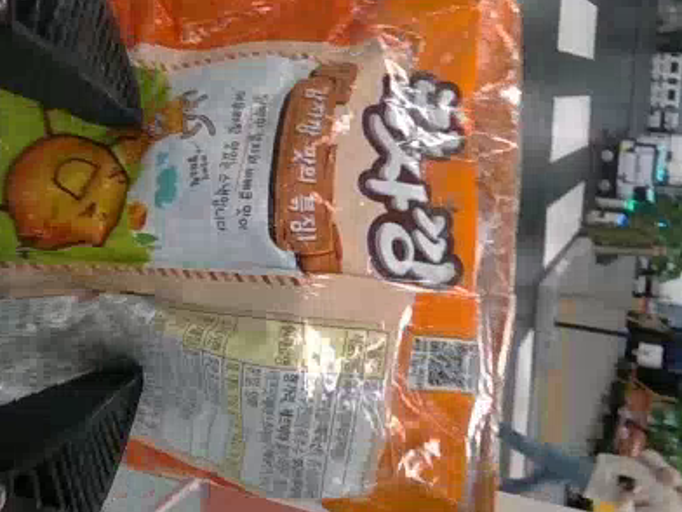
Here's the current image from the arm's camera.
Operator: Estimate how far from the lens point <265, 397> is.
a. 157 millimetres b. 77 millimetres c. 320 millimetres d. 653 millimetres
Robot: a.
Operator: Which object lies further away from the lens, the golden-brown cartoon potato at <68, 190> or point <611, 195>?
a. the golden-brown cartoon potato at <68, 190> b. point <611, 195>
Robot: b.
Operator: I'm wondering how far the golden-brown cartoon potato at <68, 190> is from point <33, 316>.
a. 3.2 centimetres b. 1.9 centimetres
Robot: a.
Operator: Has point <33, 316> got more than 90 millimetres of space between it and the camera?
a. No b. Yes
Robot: b.
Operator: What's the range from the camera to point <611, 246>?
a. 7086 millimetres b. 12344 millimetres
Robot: a.
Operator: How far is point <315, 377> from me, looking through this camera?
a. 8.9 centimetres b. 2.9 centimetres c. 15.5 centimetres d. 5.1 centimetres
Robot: c.
